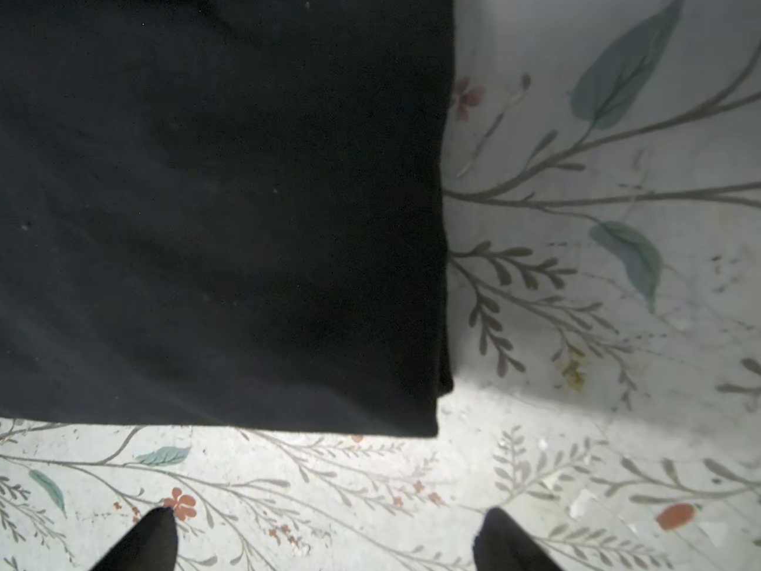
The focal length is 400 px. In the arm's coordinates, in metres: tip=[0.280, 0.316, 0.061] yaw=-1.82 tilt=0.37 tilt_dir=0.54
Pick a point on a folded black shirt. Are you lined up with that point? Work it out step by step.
Folded black shirt: pixel (119, 206)
Where the gripper would land: (356, 437)
Gap right in the image ≈ -0.067 m
Gap up in the image ≈ 0.072 m
Image right, in the arm's axes = (cos(yaw), sin(yaw)) = (cos(-1.82), sin(-1.82)) = (-0.247, -0.969)
Image up, in the arm's axes = (-sin(yaw), cos(yaw)) = (0.969, -0.247)
Move = gap right × image right + gap up × image up = -0.067 × (-0.247, -0.969) + 0.072 × (0.969, -0.247) = (0.086, 0.047) m
Goal = tip + move = (0.280, 0.316) + (0.086, 0.047) = (0.366, 0.363) m
Length of the move = √(0.086² + 0.047²) = 0.098 m
Lined up (within 0.02 m)? 0.098 ≥ 0.02, so no
